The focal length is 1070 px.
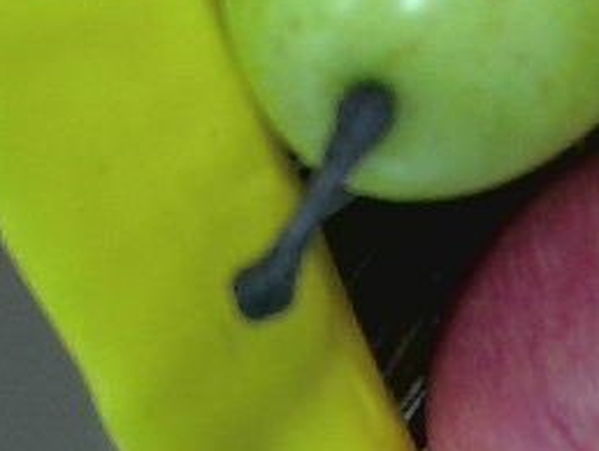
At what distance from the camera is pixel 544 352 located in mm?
128

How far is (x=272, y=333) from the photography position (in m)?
0.130

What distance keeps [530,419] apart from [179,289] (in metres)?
0.044

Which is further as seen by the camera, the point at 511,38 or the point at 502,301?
the point at 502,301

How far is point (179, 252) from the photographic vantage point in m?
0.121

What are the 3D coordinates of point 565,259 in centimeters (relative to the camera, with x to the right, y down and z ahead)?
(3.3, 0.4, 13.1)

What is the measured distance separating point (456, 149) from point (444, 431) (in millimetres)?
58

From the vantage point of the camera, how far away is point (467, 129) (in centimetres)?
9.2

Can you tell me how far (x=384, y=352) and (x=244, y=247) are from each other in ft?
0.229

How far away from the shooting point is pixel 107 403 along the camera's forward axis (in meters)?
0.127

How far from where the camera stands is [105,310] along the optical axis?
4.77 inches

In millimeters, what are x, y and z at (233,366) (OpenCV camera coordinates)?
(-7, 16, 129)

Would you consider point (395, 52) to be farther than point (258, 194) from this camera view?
No

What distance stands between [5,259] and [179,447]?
10.0cm

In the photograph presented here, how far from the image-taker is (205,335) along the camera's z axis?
12.6cm

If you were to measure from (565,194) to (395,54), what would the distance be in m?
0.058

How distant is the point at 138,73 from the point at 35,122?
1.1 centimetres

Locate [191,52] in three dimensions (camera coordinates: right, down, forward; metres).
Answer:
(-0.011, -0.018, 0.114)

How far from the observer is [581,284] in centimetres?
12.8

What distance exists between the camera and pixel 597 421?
0.402ft
